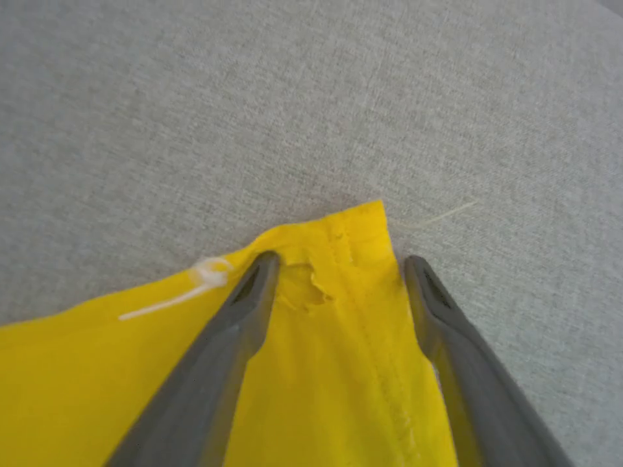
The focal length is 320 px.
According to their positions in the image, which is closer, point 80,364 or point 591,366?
point 80,364

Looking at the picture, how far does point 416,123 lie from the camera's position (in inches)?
4.43

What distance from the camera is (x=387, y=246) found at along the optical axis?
10.5 centimetres

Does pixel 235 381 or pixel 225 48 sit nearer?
pixel 235 381

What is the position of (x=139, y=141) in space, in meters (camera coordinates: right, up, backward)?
(-0.051, 0.027, -0.099)

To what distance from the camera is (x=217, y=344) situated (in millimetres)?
71

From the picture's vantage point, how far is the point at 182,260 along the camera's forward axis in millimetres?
96

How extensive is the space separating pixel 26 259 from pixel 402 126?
12.1cm

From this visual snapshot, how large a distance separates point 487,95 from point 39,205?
15.4 centimetres

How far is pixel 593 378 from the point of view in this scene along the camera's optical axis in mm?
110

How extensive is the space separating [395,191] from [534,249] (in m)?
0.056

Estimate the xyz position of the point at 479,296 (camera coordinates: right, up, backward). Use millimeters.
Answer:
(58, -22, -107)

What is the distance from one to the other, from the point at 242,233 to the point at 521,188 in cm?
10.2

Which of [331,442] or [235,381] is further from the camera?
[331,442]

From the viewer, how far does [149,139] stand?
9.9 centimetres

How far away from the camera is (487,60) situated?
4.80 inches

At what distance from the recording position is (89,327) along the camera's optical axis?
0.301 feet

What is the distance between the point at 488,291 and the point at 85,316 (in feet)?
0.410

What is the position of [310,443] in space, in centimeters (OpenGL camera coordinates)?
(0.0, -6.2, -9.4)

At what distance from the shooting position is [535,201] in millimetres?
116

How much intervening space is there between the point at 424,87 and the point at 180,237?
9.8 centimetres
